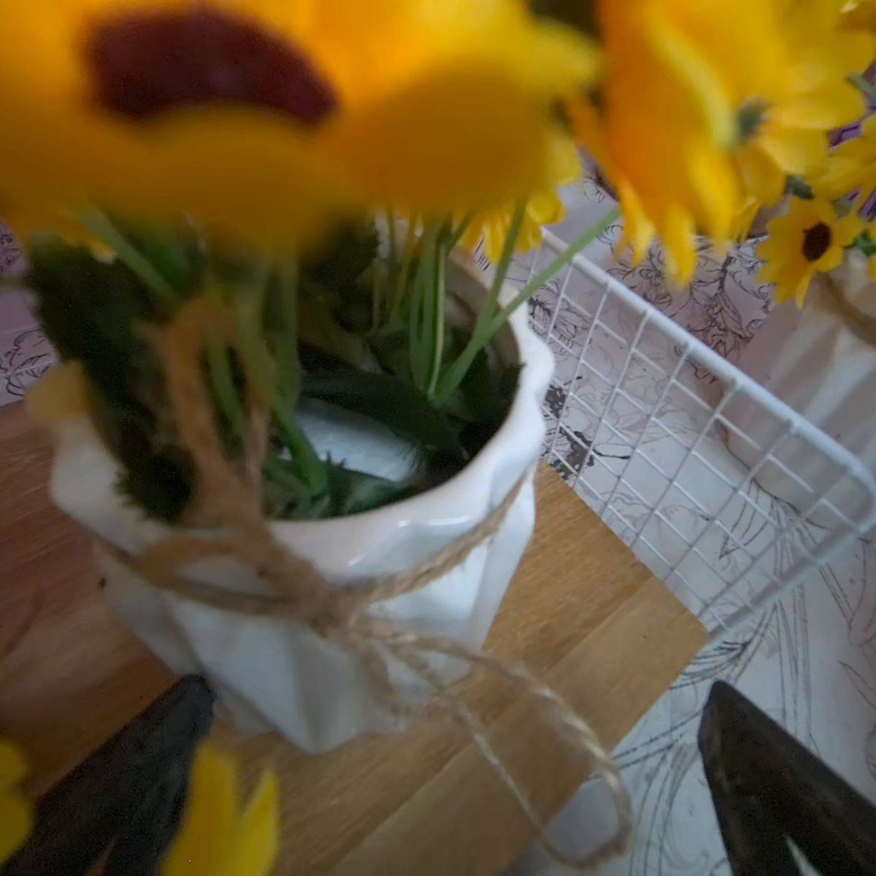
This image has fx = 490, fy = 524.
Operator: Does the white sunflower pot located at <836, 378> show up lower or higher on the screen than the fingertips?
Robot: higher
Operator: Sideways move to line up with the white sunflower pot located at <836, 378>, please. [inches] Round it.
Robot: right: 5 in
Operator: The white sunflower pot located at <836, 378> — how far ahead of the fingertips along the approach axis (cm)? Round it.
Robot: approximately 10 cm
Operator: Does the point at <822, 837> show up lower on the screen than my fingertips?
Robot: yes
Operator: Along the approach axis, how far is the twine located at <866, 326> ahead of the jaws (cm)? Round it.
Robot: approximately 9 cm
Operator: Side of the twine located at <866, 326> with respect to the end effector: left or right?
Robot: right
